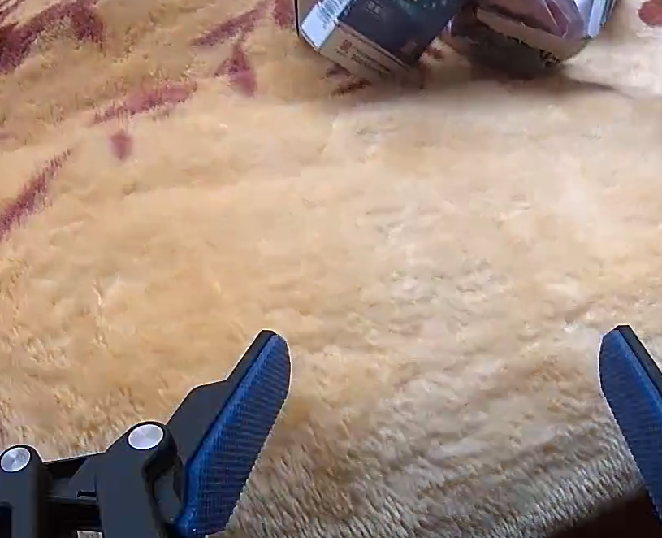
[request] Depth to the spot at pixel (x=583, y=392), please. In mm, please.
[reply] 130 mm
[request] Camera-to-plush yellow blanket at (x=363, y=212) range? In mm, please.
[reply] 168 mm
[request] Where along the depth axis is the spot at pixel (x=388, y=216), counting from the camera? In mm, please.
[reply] 166 mm
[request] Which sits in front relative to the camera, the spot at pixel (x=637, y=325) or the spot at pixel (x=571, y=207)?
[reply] the spot at pixel (x=637, y=325)
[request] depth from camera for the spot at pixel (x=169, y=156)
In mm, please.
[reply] 195 mm
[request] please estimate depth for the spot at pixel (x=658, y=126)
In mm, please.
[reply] 181 mm
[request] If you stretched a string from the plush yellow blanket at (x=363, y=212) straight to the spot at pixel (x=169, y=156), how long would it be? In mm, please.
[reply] 87 mm
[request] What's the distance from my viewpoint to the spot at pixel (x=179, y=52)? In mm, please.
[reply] 270 mm
